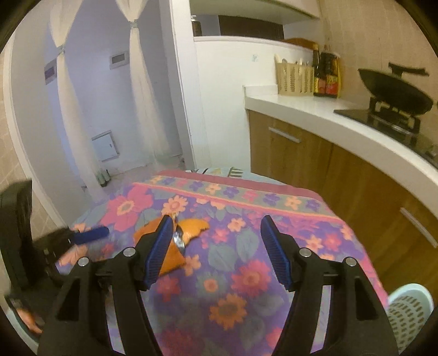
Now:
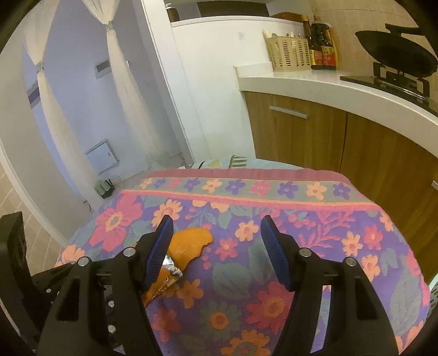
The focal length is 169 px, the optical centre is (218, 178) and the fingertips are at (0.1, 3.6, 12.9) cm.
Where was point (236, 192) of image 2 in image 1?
[231, 196]
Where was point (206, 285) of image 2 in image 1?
[203, 259]
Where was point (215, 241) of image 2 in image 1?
[211, 228]
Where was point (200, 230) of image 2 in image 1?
[201, 220]
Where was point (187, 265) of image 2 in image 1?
[189, 243]
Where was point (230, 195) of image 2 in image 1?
[226, 197]
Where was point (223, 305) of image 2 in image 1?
[215, 274]
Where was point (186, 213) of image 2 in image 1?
[191, 207]
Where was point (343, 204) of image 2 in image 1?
[311, 215]
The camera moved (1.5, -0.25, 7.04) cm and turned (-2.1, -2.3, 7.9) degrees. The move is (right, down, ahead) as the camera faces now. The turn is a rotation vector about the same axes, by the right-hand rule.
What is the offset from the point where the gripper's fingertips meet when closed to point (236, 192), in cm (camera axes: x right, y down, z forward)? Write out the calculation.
Same point in image 1: (231, 196)
Lens distortion: small
Corrected for the turn = (231, 196) rotated by (2.1, 2.3, -7.9) degrees = (240, 187)
Shift in y = 187 − 192 = -5 px, too small to triangulate
Depth ≈ 23.6 cm
Right of the camera = (x − centre x) × depth ÷ focal length = (236 − 218) × 23.6 ÷ 169 = 2.5 cm
Down from the camera = (y − centre y) × depth ÷ focal length = (192 − 178) × 23.6 ÷ 169 = 2.0 cm
From the fingertips = (right, down, depth) − fingertips = (2.5, 2.0, 23.6) − (0.1, 3.6, 12.9) = (2.4, -1.6, 10.7) cm
Between the fingers? no
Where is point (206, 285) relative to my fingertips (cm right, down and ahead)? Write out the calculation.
Same point in image 1: (203, 259)
Lens distortion: too large to triangulate
Depth ≈ 14.2 cm
Right of the camera ≈ -1.2 cm
Down from the camera ≈ 10.6 cm
From the fingertips = (right, down, depth) − fingertips = (-1.2, 10.6, 14.2) − (0.1, 3.6, 12.9) = (-1.3, 7.0, 1.3) cm
Between the fingers? no
